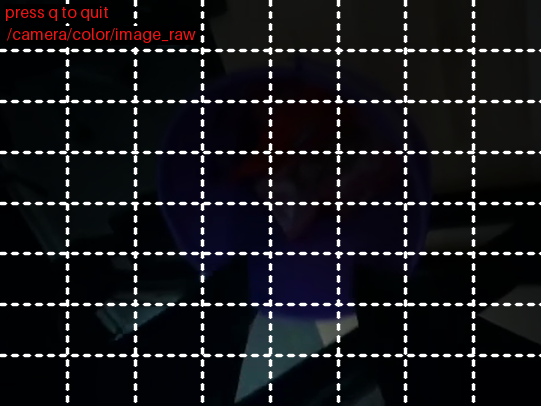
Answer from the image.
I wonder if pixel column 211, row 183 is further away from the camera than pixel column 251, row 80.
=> Yes
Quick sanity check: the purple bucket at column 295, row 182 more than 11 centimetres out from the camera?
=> Yes
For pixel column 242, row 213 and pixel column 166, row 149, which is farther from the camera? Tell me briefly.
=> Looks like pixel column 242, row 213.
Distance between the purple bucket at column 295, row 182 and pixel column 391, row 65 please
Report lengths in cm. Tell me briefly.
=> Looks like 9.9 centimetres.
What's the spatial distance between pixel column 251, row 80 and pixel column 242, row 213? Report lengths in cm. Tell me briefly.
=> Around 11.8 centimetres.
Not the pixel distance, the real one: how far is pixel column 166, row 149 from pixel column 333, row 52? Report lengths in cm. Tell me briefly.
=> Around 13.4 centimetres.
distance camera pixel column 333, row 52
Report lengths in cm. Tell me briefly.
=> Estimated at 24.8 centimetres.
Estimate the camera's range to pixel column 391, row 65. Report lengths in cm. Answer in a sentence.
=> Its depth is about 24.0 centimetres.
